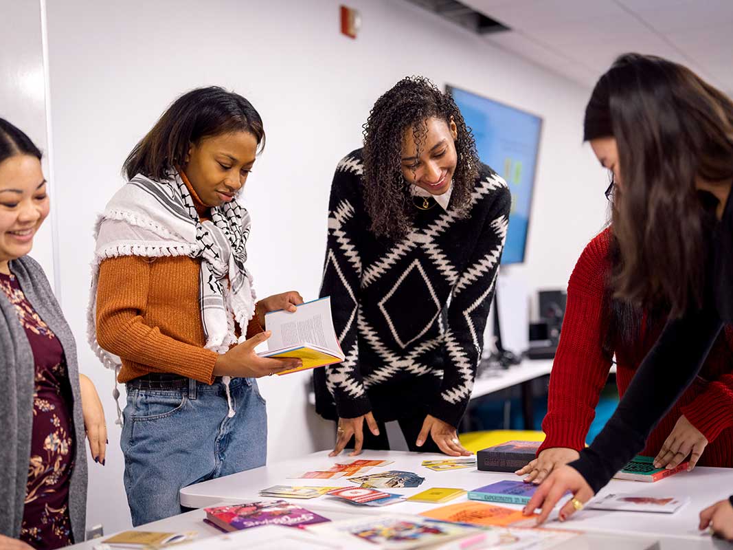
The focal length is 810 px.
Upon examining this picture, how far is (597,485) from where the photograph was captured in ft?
4.32

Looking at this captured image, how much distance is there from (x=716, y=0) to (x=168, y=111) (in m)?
3.39

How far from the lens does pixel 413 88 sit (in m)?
2.06

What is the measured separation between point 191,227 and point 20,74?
91cm

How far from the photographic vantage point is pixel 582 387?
1.68 m

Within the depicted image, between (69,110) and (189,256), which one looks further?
(69,110)

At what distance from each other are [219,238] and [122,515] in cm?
129

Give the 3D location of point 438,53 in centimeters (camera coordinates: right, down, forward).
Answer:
(40, -123, 449)

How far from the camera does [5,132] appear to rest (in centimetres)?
140

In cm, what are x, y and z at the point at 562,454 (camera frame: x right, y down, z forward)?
(39, 35, 159)

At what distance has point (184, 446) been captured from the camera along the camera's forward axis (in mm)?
1685

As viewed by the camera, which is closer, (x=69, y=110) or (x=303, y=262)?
(x=69, y=110)

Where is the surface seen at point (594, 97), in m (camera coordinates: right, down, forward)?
(0.35, -0.27, 1.25)

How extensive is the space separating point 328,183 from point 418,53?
1.05 m

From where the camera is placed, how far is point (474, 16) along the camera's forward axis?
474cm

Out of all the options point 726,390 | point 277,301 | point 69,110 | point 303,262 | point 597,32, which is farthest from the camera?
point 597,32

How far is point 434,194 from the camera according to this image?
2.02 metres

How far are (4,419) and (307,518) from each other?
53 centimetres

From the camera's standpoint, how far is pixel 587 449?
135 cm

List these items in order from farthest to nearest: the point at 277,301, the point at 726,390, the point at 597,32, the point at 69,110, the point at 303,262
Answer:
the point at 597,32 > the point at 303,262 > the point at 69,110 > the point at 277,301 > the point at 726,390

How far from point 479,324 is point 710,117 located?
99 cm

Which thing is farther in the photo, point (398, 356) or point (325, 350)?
point (398, 356)

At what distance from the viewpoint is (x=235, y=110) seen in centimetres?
182
